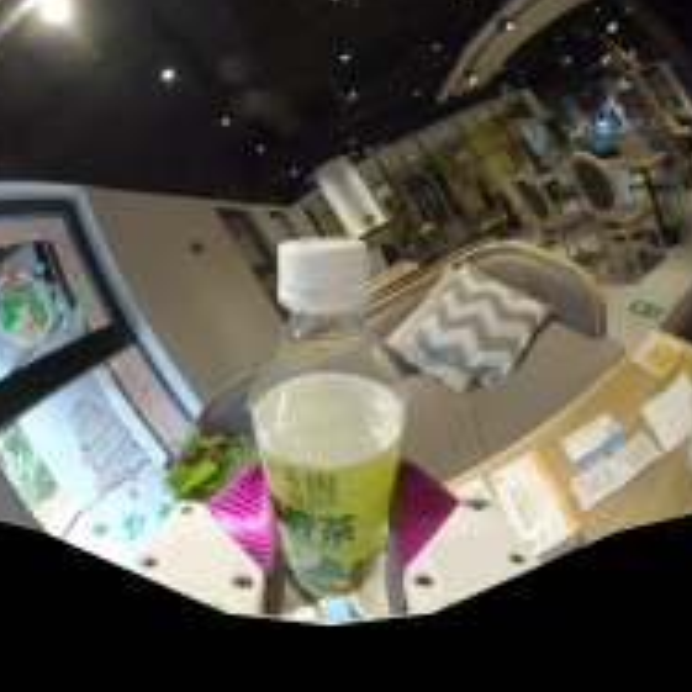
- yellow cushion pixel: not in frame
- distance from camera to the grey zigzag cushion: 1.08 m
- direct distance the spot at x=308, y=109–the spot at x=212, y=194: 1.78 m
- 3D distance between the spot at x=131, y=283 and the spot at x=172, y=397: 0.71 m
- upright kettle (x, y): no upright kettle in view
